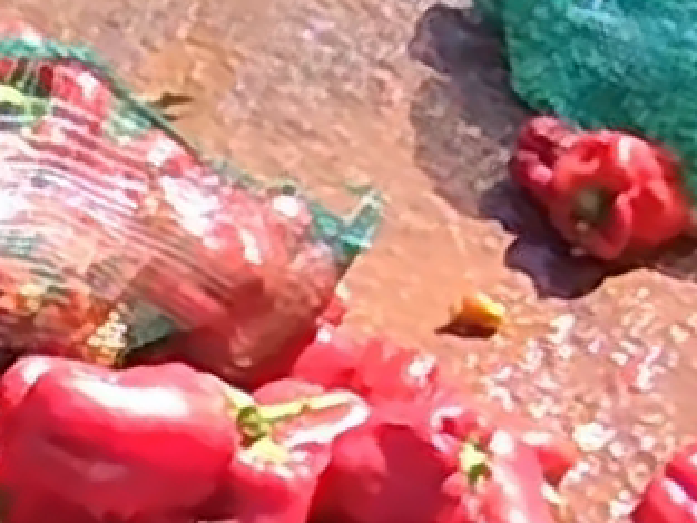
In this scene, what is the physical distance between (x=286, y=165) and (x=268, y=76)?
10.8cm

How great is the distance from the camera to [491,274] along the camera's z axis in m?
1.19

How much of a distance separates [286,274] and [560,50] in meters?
0.38

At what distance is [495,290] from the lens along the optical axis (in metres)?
1.18

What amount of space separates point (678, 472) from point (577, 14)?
433 mm

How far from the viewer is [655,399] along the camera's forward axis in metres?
1.10

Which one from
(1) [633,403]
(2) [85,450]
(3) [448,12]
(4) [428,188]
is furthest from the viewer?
(3) [448,12]

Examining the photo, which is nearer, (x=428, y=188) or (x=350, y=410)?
(x=350, y=410)

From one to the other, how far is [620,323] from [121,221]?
1.455 ft

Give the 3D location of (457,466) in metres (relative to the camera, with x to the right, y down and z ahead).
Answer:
(0.057, 0.108, 0.843)

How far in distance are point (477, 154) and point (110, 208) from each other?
50.3 centimetres

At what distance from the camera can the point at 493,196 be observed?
1.25 meters

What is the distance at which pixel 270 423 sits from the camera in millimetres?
854

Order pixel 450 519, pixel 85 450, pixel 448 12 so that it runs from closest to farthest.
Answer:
pixel 85 450
pixel 450 519
pixel 448 12

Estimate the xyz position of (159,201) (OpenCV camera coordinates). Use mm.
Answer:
(-104, -33, 882)

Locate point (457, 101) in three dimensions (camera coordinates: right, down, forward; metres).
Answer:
(0.093, -0.136, 1.362)

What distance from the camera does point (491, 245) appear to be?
48.09 inches

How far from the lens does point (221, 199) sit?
0.94m

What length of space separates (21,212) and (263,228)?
17.1cm

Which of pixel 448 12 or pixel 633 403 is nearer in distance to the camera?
pixel 633 403

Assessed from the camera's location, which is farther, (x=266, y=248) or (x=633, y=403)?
(x=633, y=403)

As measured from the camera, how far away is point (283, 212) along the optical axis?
98.4cm

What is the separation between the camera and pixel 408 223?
4.089 ft
